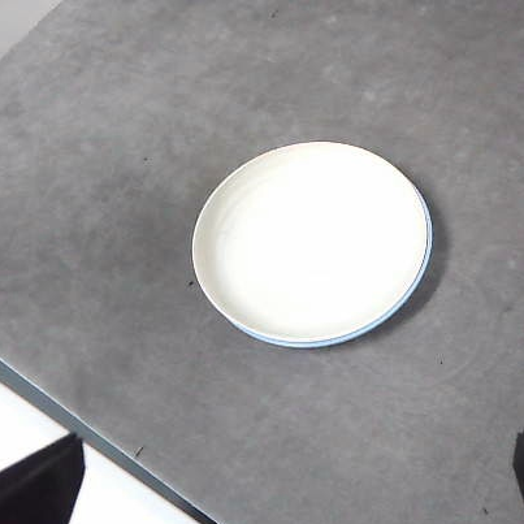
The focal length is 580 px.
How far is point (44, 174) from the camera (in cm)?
64.8
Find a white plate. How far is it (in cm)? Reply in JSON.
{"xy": [312, 237], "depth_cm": 52.2}
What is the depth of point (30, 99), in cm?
71.6
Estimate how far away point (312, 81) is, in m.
0.622
